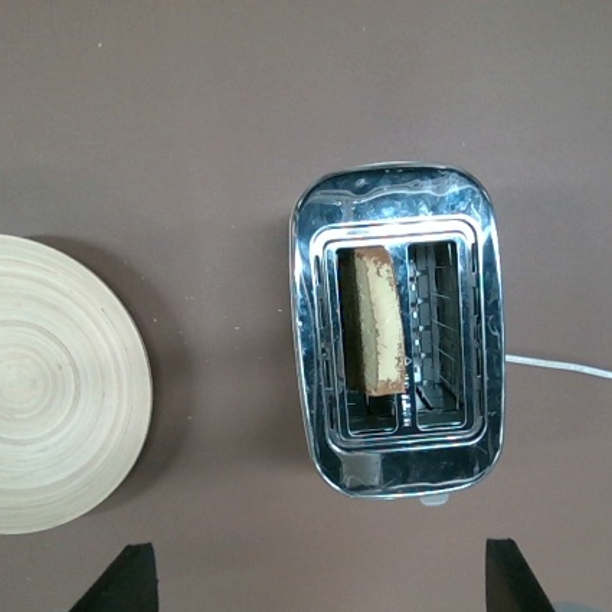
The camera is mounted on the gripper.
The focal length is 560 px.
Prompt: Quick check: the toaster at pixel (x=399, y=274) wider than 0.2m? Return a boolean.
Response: False

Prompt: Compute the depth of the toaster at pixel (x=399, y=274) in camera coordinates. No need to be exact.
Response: Maybe 40cm.

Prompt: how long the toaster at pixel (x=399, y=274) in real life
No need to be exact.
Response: Approximately 25cm.

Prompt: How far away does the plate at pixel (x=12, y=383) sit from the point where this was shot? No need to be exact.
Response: Maybe 56cm.

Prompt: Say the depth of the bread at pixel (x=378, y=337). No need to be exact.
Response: The bread at pixel (x=378, y=337) sits about 36cm away.

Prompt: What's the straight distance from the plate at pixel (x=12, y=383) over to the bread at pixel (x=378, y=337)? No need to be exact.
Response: I'd say 42cm.

